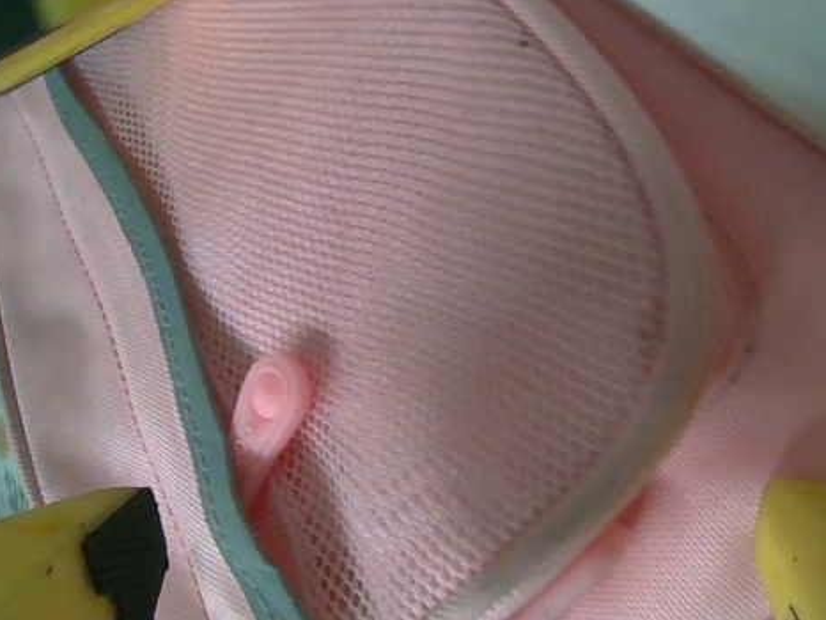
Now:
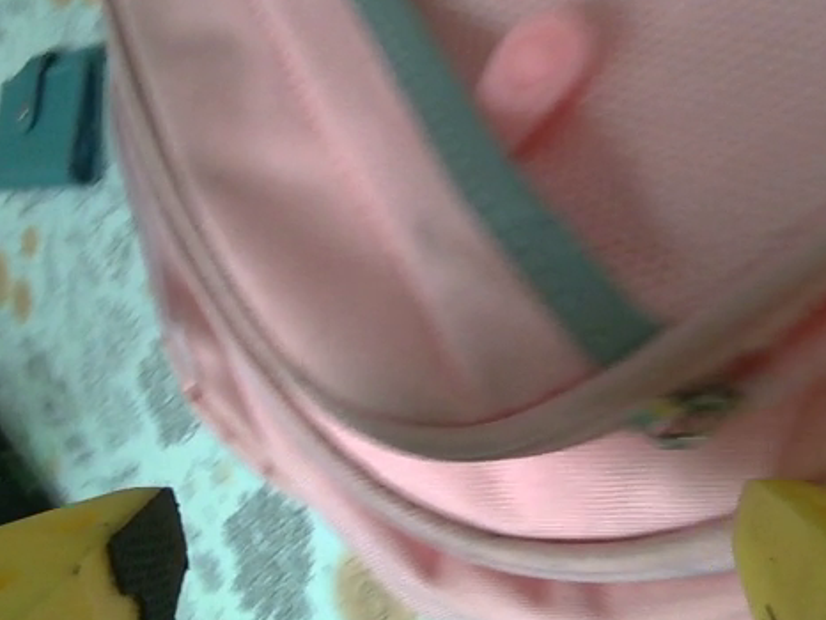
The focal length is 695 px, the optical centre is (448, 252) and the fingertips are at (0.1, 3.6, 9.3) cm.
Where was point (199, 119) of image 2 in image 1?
[50, 410]
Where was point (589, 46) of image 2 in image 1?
[305, 388]
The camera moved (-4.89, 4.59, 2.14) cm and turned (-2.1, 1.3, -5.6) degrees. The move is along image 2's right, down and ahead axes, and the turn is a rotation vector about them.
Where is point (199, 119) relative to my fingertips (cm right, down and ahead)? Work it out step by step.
In image 1: (50, 410)
Lens distortion: small
Without the rotation = (50, 410) rotated by (2.1, -1.3, 5.6) degrees = (19, 345)
Shift in y = 345 - 119 = 226 px
Pixels from centre = 345 - 252 = 93 px
Depth = (focal length * move down - pixels from centre * move ahead) / shift = (695 * 4.59 - 93 * 2.14) / 226 = (3190.05 - 199.02) / 226 = 2991.03 / 226 = 13.2 cm
Right of the camera = (x - centre x) * depth / focal length = (199 - 448) * 13.2 / 695 = -4.7 cm
Down from the camera = (y - centre y) * depth / focal length = (119 - 252) * 13.2 / 695 = -2.5 cm
Offset = (right, down, depth) - fingertips = (-4.7, -2.5, 13.2) - (0.1, 3.6, 9.3) = (-4.8, -6.1, 3.9) cm
Between the fingers? no
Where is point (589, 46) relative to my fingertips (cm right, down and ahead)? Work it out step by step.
In image 1: (305, 388)
Lens distortion: small
Without the rotation = (305, 388) rotated by (2.1, -1.3, 5.6) degrees = (278, 347)
Shift in x = 278 - 589 = -311 px
Pixels from centre = 278 - 448 = -170 px
Depth = (focal length * move right - pixels from centre * move ahead) / shift = (695 * (-4.89) - (-170) * 2.14) / (-311) = (-3398.55 - (-363.8)) / (-311) = -3034.75 / (-311) = 9.8 cm
Right of the camera = (x - centre x) * depth / focal length = (589 - 448) * 9.8 / 695 = 2.0 cm
Down from the camera = (y - centre y) * depth / focal length = (46 - 252) * 9.8 / 695 = -2.9 cm
Offset = (right, down, depth) - fingertips = (2.0, -2.9, 9.8) - (0.1, 3.6, 9.3) = (1.9, -6.5, 0.5) cm
Between the fingers? no
